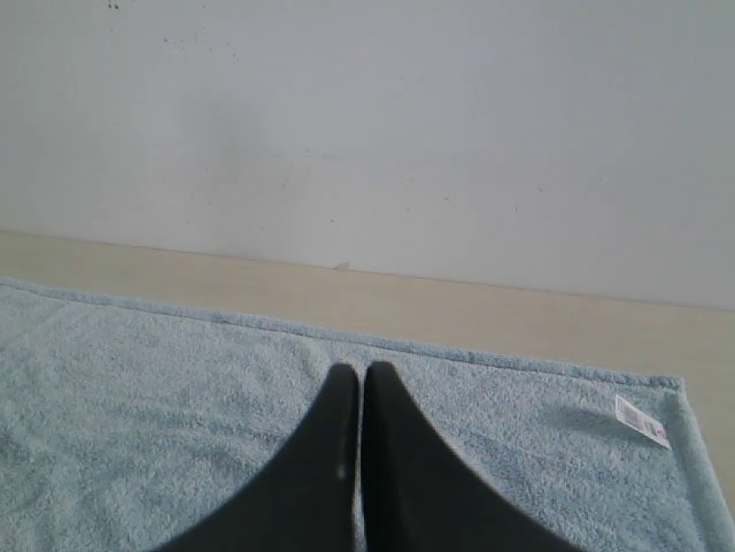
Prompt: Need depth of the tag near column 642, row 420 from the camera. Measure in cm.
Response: 43.2 centimeters

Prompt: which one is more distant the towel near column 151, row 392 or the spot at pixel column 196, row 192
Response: the spot at pixel column 196, row 192

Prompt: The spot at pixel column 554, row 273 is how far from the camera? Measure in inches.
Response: 25.7 inches

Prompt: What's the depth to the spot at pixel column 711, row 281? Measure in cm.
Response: 61.4 centimeters

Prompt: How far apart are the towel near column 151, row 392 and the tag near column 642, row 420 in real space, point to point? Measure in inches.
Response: 15.3 inches

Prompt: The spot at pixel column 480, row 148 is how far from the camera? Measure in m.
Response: 0.608 meters

